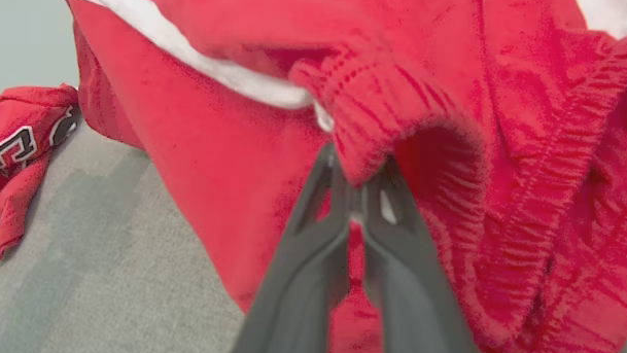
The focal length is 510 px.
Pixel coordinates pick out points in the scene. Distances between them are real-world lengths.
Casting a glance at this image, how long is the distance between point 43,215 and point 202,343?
0.24 metres

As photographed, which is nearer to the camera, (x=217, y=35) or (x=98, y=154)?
(x=217, y=35)

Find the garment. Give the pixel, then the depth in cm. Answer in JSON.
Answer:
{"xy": [502, 58], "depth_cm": 16.2}

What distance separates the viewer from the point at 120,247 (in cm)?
29.6

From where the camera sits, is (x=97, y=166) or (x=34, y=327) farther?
(x=97, y=166)

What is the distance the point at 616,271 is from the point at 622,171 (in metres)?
0.03

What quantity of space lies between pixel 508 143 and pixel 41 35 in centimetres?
106.2

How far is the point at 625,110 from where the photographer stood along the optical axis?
0.14 metres

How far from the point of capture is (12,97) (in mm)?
449

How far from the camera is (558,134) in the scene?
0.444ft

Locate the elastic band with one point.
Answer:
[390, 109]

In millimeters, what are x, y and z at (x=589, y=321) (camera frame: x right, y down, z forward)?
(68, 35, 126)

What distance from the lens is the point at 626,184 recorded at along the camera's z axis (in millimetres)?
137

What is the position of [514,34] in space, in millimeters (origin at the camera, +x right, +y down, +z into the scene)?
(69, -48, 167)

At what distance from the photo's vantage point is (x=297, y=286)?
0.07 meters

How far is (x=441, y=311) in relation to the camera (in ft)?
0.22

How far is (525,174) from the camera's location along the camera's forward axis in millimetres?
139

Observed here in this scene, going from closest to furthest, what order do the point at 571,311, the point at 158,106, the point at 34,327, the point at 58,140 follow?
the point at 571,311 → the point at 158,106 → the point at 34,327 → the point at 58,140

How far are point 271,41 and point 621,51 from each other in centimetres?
9.3
